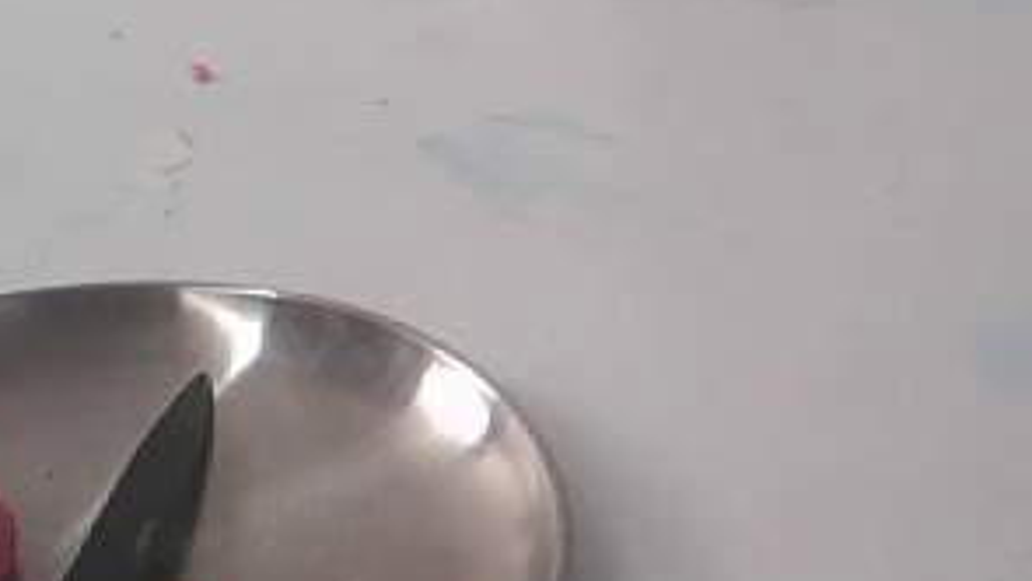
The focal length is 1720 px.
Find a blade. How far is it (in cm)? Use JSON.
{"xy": [145, 530], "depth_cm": 42.0}
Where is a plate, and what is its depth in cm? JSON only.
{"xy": [376, 565], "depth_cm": 41.7}
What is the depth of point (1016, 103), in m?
0.64
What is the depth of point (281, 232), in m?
0.58
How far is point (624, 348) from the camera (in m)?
0.51
